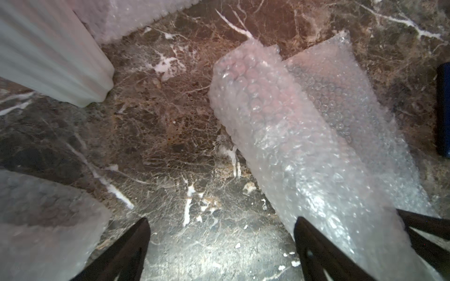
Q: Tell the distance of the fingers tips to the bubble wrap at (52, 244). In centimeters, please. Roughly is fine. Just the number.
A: 10
